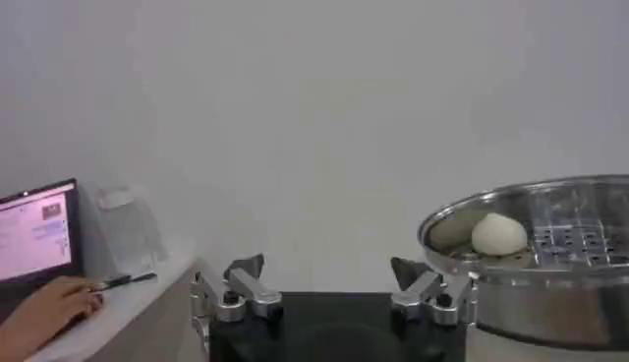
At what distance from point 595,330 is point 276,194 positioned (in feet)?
1.867

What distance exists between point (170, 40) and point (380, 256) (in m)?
0.660

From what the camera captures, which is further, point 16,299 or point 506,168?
point 16,299

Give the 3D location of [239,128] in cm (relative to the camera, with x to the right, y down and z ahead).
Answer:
(-16.0, -11.6, 71.2)

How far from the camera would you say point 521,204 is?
0.500 meters

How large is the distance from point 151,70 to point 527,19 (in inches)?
30.19

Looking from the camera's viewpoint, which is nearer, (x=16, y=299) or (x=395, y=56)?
(x=395, y=56)

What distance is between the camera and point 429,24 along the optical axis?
0.622 metres

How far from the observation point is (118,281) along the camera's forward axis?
0.682m

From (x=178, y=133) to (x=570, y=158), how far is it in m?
0.827

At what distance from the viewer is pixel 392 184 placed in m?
0.697

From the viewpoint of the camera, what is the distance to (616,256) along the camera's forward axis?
38.6 centimetres

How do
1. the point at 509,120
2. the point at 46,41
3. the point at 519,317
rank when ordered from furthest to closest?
the point at 46,41, the point at 509,120, the point at 519,317

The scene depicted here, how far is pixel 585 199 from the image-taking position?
457mm

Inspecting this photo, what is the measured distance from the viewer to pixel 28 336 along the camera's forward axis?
1.549 feet

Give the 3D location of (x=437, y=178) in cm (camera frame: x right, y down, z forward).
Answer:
(26.5, -0.6, 68.3)

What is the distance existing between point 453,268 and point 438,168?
382 mm

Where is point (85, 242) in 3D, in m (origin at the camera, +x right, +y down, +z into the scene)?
(-0.572, 0.154, 0.809)

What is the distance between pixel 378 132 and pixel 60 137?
0.747 metres

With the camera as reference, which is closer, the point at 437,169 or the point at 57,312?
the point at 57,312

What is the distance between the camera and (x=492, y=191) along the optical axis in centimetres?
51.4

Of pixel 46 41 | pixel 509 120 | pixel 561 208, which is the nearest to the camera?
pixel 561 208

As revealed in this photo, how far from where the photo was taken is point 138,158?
755 millimetres
